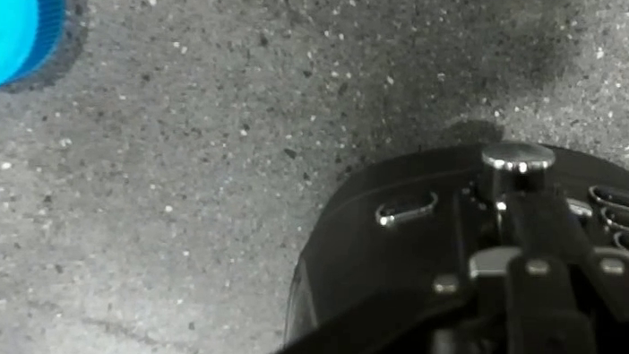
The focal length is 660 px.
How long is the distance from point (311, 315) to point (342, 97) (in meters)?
0.101

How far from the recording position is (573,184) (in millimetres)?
221

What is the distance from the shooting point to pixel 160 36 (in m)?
0.261

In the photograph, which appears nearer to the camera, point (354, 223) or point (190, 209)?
point (354, 223)

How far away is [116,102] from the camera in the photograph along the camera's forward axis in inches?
10.75

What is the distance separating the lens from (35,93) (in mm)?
276

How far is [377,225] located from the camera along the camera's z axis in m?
0.206

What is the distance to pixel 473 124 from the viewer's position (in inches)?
10.36

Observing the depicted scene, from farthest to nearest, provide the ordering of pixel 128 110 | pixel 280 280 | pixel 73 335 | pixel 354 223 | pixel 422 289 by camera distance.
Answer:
pixel 73 335, pixel 280 280, pixel 128 110, pixel 354 223, pixel 422 289

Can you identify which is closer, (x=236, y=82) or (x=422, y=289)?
(x=422, y=289)

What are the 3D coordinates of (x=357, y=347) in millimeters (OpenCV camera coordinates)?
(7, 27, 103)

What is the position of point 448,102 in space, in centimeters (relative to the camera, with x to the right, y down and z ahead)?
(5.4, -3.0, 26.0)

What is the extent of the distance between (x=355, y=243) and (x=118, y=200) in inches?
4.97

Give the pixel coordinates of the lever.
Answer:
(495,261)

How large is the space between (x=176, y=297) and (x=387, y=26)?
5.93 inches

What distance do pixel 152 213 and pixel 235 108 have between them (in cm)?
5.9

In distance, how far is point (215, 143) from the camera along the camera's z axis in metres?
0.275

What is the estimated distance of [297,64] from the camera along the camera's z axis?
260mm
